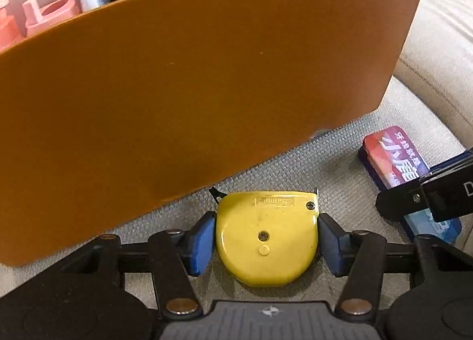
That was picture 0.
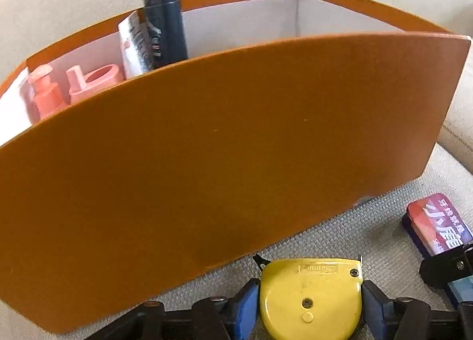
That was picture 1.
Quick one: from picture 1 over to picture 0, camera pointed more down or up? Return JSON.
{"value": "down"}
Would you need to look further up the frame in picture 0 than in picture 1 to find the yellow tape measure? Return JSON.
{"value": "yes"}
